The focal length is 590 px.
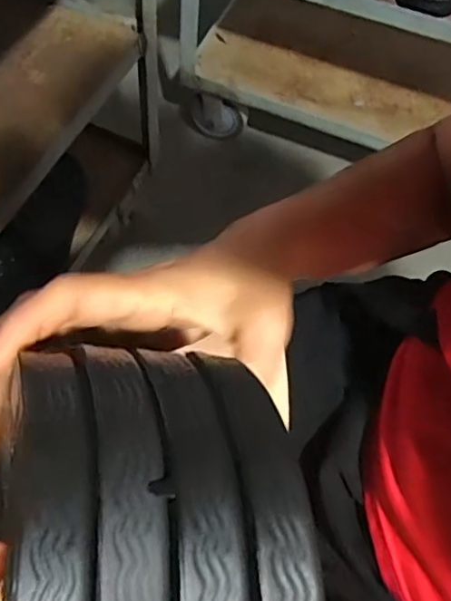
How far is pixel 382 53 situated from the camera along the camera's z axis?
100.2cm

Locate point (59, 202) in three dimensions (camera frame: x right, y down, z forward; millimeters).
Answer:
(-230, -136, 795)

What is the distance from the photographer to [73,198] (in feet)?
2.657

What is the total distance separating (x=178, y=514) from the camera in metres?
0.147

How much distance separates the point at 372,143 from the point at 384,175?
624 mm

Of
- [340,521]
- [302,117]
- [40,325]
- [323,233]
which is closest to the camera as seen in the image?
[40,325]

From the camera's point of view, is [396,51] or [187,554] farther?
[396,51]

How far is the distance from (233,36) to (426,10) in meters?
0.370

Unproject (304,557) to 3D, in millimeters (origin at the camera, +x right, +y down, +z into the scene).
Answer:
(19, 61, 150)

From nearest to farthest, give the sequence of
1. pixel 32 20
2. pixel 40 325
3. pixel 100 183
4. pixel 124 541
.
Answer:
pixel 124 541, pixel 40 325, pixel 32 20, pixel 100 183

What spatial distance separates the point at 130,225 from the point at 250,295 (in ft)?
2.512

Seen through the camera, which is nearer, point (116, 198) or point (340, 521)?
point (340, 521)

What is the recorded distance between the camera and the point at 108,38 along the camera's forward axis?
70.0 cm

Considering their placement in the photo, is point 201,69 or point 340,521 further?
point 201,69

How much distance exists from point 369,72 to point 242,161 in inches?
10.69

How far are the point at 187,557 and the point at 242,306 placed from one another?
0.133m

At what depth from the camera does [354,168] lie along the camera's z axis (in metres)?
0.392

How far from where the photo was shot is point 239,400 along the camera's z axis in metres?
0.204

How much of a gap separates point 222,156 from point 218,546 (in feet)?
3.053

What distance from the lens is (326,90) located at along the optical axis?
3.262 ft

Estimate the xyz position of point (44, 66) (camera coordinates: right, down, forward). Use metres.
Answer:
(-0.217, -0.281, 0.675)

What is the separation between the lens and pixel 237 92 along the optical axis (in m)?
0.986

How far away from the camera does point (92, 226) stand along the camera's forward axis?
32.97 inches
